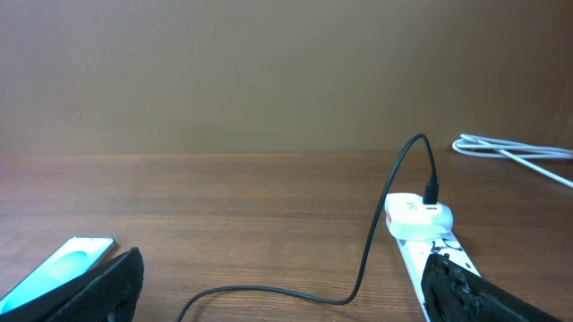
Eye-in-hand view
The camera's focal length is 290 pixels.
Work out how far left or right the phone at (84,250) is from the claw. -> 25.5 cm to the left
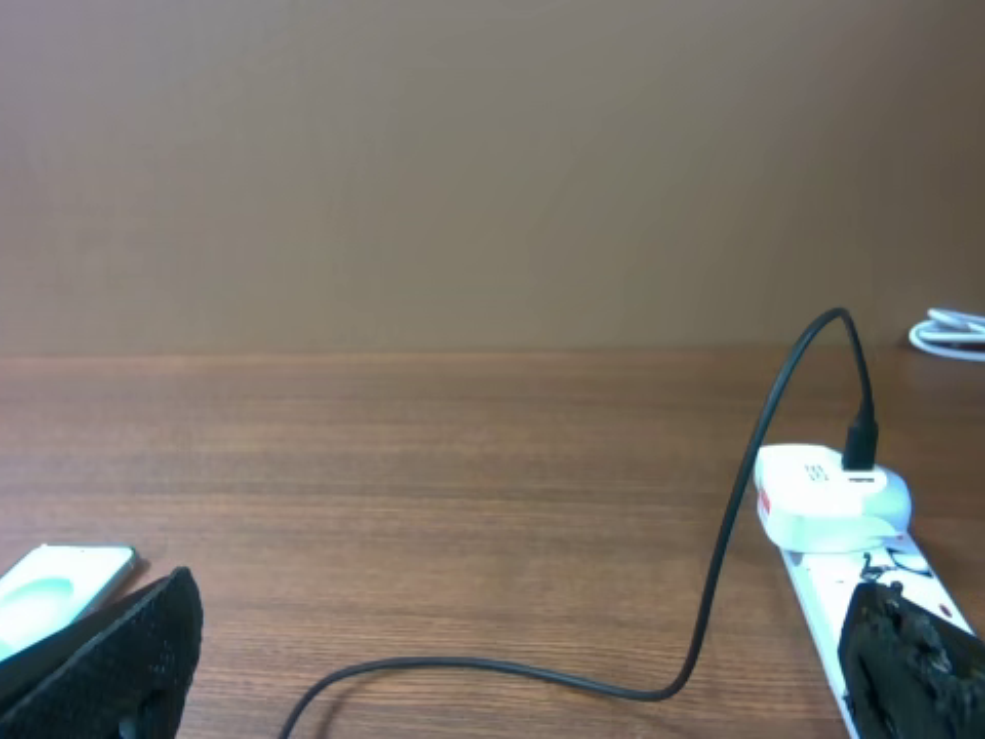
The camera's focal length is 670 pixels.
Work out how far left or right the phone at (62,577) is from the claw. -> 25.7 cm to the left
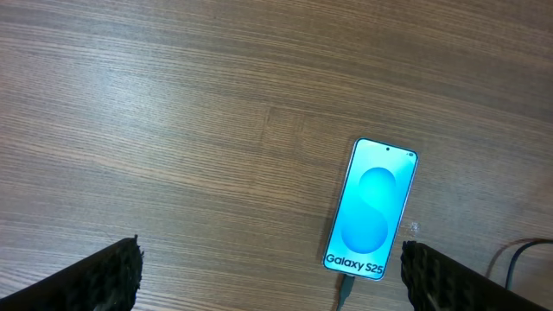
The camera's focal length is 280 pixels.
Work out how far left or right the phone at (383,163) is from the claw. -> 11.3 cm to the right
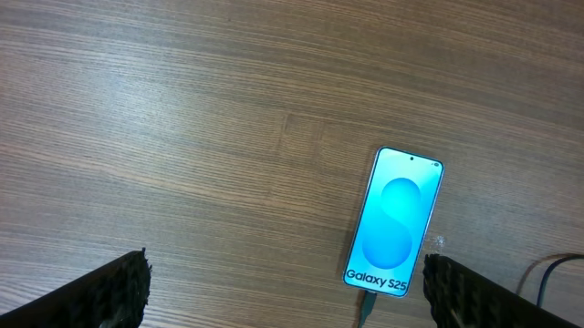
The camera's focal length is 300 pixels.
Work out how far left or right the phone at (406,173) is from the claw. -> 11.5 cm to the right
